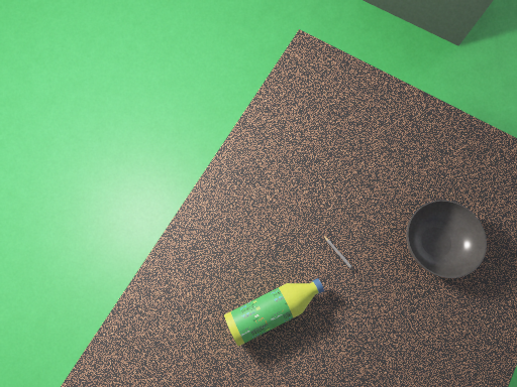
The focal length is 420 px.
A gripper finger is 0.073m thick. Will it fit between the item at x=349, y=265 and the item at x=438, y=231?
Yes.

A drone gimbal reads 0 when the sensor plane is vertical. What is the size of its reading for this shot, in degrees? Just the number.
74

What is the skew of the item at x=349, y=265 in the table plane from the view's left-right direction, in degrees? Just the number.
51

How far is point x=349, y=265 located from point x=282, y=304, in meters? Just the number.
0.190

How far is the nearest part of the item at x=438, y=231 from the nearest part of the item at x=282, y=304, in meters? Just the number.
0.204

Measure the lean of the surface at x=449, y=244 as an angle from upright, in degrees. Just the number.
87

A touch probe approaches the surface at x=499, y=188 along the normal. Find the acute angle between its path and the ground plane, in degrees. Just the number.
90

